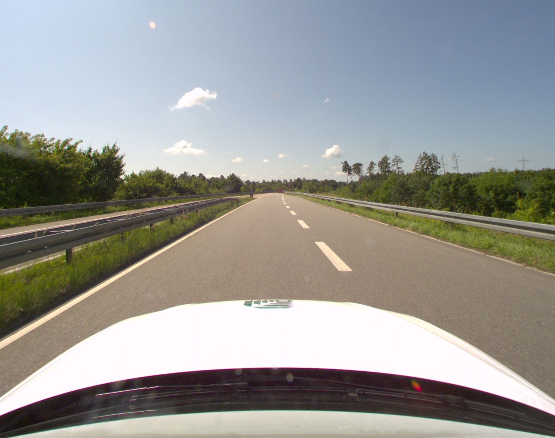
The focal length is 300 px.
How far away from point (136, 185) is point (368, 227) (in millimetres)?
30780

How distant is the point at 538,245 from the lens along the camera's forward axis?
6763 millimetres

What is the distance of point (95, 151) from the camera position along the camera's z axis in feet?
80.6

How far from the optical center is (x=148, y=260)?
6.45m

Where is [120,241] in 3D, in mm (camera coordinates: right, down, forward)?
(-3705, 505, 6911)

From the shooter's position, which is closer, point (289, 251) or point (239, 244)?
point (289, 251)

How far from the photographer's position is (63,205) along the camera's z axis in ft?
60.8

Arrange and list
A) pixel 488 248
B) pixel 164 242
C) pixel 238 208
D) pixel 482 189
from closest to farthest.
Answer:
1. pixel 488 248
2. pixel 164 242
3. pixel 238 208
4. pixel 482 189

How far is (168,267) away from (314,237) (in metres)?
4.80

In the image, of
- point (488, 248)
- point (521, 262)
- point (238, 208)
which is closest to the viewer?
point (521, 262)

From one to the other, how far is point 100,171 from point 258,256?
74.5ft

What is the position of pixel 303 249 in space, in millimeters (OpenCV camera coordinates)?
(616, 724, 7501)

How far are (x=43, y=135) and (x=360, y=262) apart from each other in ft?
69.4

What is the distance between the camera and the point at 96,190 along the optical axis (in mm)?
23057

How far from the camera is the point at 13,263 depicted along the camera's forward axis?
3860 millimetres

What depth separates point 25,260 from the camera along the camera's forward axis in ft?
13.4

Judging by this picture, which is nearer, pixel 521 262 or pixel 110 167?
pixel 521 262

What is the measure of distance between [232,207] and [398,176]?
5755cm

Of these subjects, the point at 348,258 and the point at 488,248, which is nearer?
the point at 348,258

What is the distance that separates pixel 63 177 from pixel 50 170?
1264mm

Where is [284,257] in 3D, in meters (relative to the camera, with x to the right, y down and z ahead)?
(0.13, 0.82, 6.73)

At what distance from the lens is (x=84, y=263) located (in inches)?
205

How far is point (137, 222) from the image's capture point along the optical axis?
303 inches
